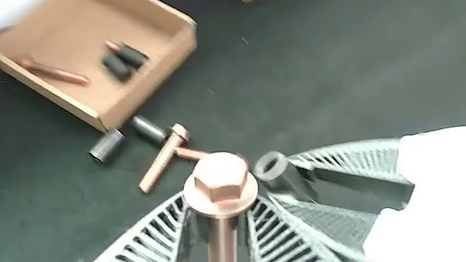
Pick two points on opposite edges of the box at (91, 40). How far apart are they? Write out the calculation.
Physical size ≈ 16.3 cm
Edges: (35, 5), (160, 84)
Size in the image = √((160 - 35)² + (84 - 5)²) = 148 px
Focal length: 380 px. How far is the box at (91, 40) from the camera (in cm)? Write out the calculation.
Distance = focal length × physical size / size in the image = 380 × 16.3 / 148 = 41.9 cm
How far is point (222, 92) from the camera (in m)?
0.439
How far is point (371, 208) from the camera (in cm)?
39.0
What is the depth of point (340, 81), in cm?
47.0
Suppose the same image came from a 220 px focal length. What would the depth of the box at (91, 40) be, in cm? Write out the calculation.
Distance = focal length × physical size / size in the image = 220 × 16.3 / 148 = 24.2 cm
